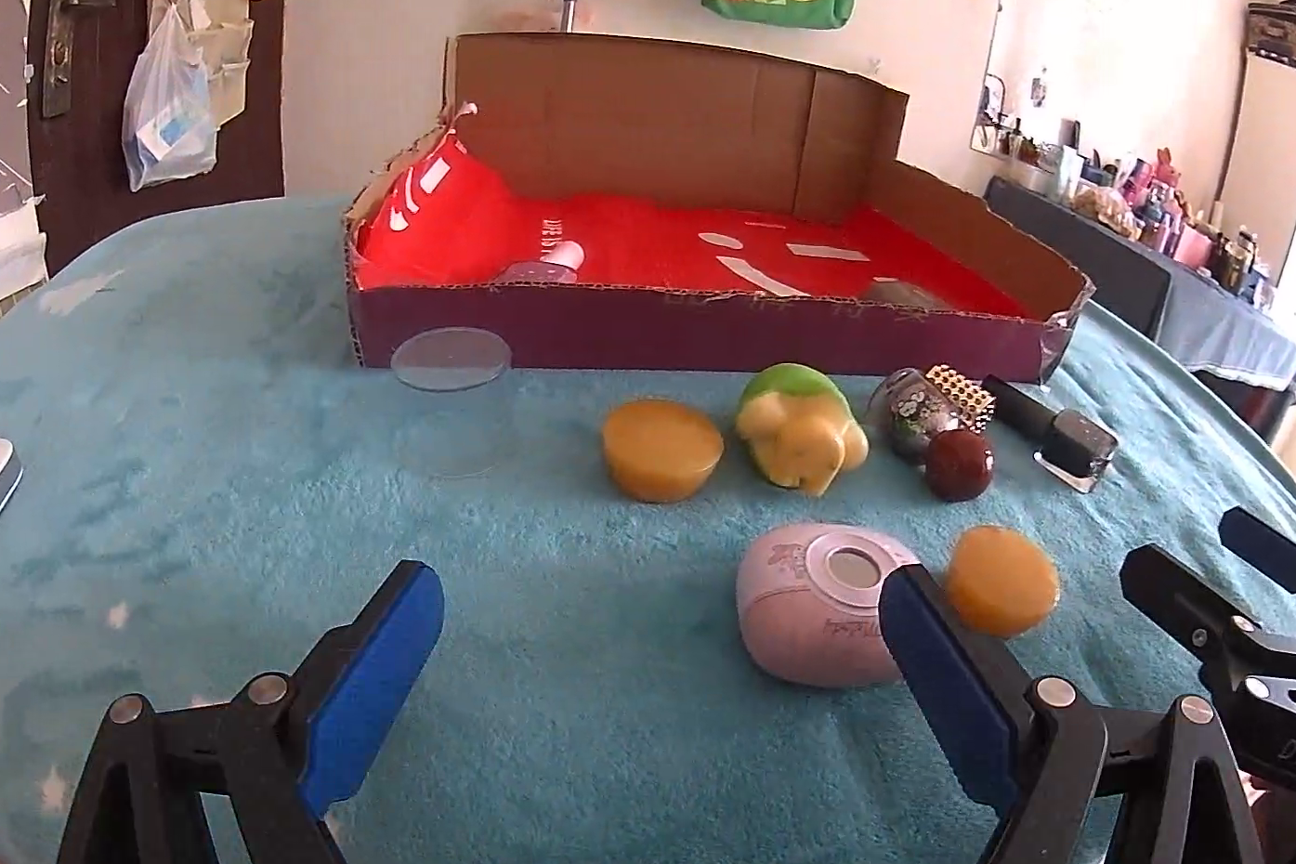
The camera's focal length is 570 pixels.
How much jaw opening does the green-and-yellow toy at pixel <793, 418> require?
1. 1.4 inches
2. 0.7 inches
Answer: 1.
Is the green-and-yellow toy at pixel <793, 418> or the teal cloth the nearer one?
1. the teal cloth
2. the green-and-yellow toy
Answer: 1.
